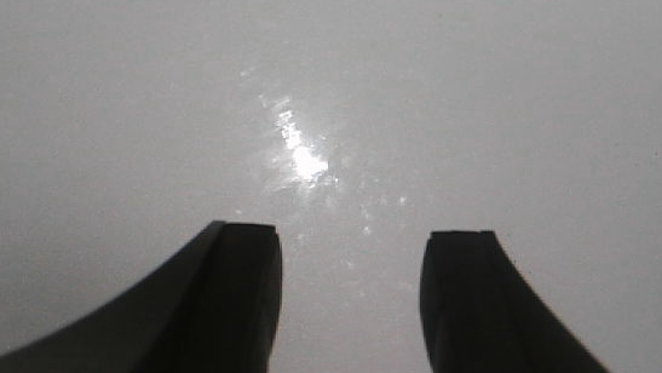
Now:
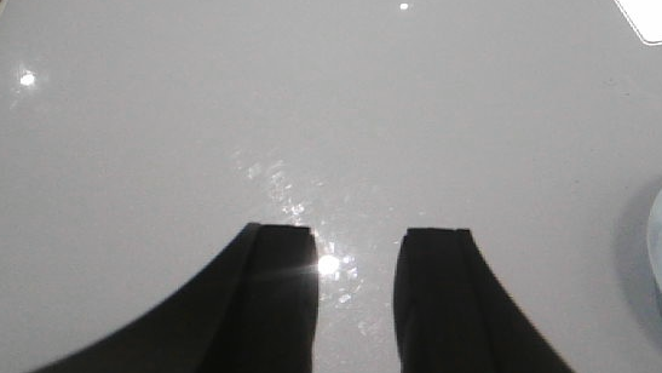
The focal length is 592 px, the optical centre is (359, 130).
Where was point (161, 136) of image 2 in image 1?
[139, 38]
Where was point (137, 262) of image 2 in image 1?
[92, 205]
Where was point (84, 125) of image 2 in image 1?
[41, 8]
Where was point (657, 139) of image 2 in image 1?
out of view
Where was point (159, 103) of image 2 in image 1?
out of view
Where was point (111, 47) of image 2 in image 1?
out of view
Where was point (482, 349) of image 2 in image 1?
on the gripper
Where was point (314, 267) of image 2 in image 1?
on the gripper
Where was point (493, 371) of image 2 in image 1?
on the gripper
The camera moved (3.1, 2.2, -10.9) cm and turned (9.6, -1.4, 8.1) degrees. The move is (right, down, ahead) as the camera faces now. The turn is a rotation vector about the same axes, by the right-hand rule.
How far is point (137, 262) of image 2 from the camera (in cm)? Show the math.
In image 1: (92, 205)
Lens distortion: small
Without the rotation = (92, 205) rotated by (-9.6, 1.4, -8.1) degrees = (119, 345)
Shift in y = 345 - 262 = 83 px
Pixels from centre = 345 - 130 = 215 px
Depth = (focal length * move down - pixels from centre * move ahead) / shift = (592 * 2.2 - 215 * (-10.9)) / 83 = (1302.4 - (-2343.5)) / 83 = 3645.9 / 83 = 43.9 cm
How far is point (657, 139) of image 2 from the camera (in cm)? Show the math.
In image 1: out of view, so can't triangulate
Depth ~ 46.5 cm
